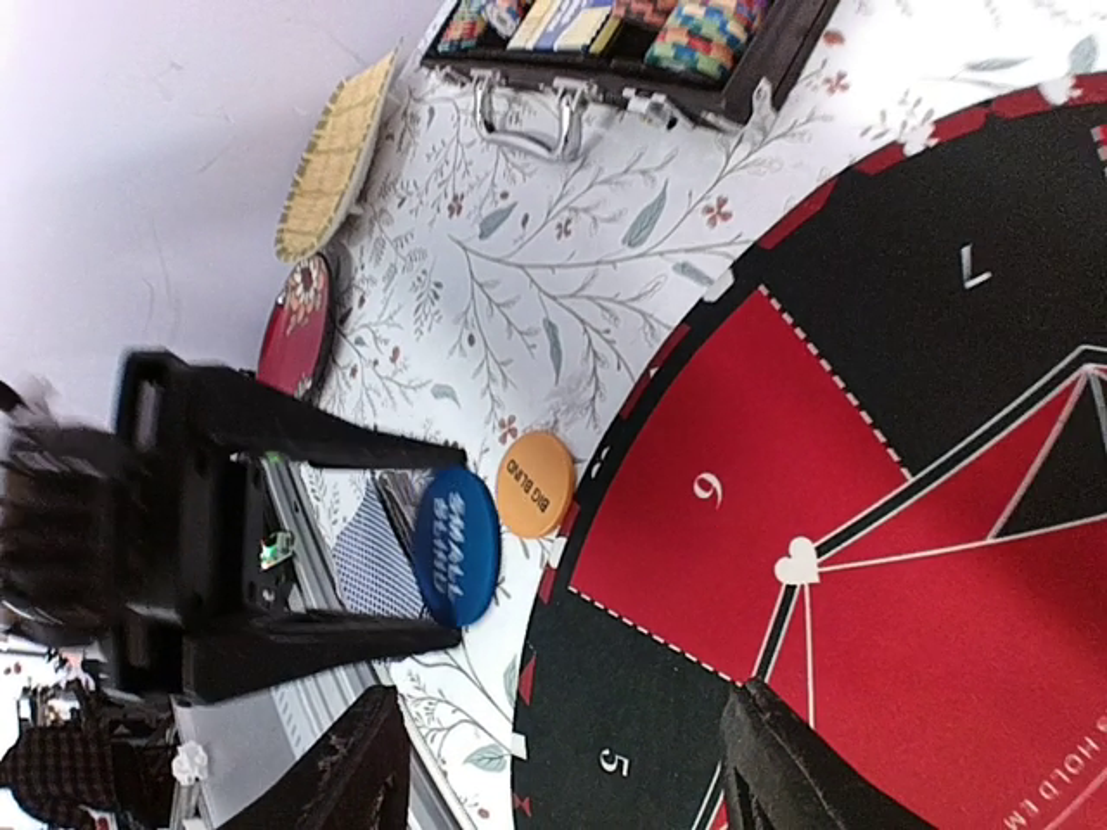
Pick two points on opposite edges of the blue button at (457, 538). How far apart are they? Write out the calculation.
True size ≈ 4.6 cm
Edge pixels: (457, 467), (457, 626)
Size in the image = 626 - 467 = 159 px
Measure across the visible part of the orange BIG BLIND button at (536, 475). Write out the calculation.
True size ≈ 4.7 cm
Edge pixels: (536, 433), (536, 536)
Size in the image = 536 - 433 = 103 px
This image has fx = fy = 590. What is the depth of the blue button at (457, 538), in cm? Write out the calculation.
Depth = focal length × true size / size in the image = 590 × 4.6 / 159 = 17.1 cm
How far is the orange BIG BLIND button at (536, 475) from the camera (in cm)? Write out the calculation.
Depth = focal length × true size / size in the image = 590 × 4.7 / 103 = 26.9 cm
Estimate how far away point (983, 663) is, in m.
0.13
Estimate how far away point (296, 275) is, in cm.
50.5
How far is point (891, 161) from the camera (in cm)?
17.3
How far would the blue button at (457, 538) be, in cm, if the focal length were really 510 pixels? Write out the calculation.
Depth = focal length × true size / size in the image = 510 × 4.6 / 159 = 14.8 cm
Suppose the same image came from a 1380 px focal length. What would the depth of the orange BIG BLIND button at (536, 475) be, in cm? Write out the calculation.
Depth = focal length × true size / size in the image = 1380 × 4.7 / 103 = 63.0 cm
